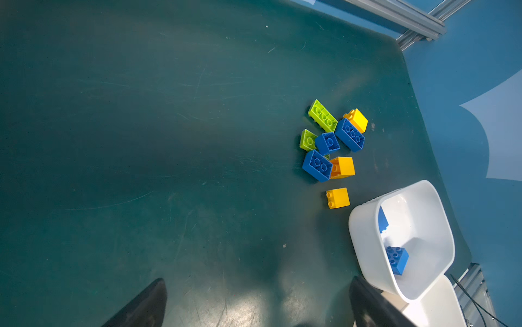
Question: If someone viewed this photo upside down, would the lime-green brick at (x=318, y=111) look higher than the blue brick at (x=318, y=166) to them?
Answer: no

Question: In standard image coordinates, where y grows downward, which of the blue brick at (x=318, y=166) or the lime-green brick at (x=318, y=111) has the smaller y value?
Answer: the lime-green brick

